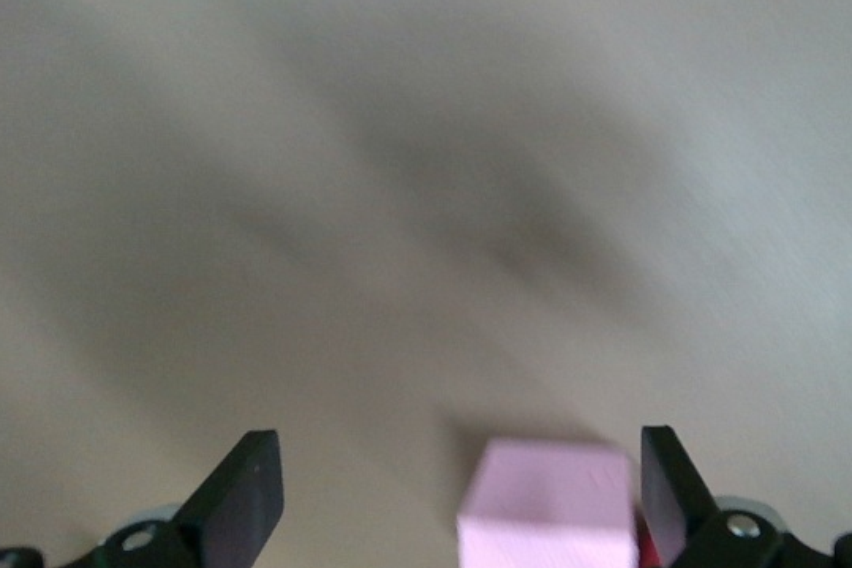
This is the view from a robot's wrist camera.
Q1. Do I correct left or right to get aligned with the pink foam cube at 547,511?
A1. right

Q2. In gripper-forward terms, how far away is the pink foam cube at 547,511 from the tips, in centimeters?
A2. 4.4

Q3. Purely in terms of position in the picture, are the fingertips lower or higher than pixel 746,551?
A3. higher

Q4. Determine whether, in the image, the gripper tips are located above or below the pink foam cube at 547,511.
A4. above

